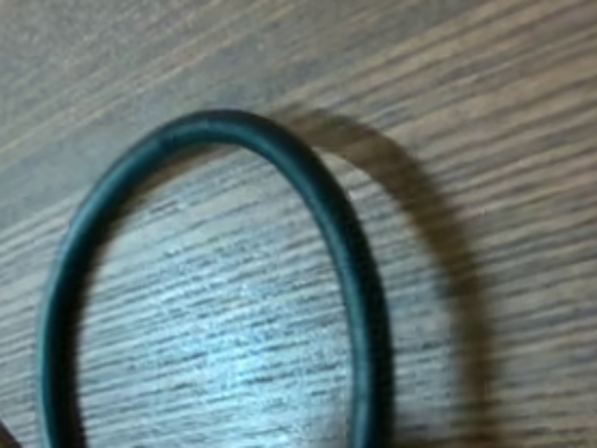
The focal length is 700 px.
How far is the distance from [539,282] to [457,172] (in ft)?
0.063

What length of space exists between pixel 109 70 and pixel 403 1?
0.065 metres

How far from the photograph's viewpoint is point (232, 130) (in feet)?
0.384

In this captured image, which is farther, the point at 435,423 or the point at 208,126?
the point at 208,126

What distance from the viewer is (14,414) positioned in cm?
14.8

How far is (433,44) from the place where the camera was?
4.13 inches

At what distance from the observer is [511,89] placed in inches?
3.86

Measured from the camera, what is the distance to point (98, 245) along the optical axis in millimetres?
139

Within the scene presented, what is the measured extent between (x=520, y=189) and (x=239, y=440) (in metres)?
0.060

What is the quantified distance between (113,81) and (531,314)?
0.308ft

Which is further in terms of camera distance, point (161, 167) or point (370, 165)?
point (161, 167)

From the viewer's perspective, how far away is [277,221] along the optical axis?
116 millimetres

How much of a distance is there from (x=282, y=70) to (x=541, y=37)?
0.042 m

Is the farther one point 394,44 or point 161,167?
point 161,167

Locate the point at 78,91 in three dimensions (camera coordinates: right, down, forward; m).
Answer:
(-0.047, -0.028, 0.148)

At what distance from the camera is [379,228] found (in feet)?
0.348

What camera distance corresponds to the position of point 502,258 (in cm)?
9.6

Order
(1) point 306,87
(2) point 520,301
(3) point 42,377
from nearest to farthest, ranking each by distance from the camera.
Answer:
(2) point 520,301
(1) point 306,87
(3) point 42,377

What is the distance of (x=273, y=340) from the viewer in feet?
0.374

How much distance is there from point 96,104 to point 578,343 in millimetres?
103

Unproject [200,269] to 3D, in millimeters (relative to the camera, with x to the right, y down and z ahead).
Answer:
(-18, 8, 124)

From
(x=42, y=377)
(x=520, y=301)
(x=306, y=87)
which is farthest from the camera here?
(x=42, y=377)

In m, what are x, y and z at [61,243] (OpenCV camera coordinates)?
(-0.049, 0.004, 0.142)
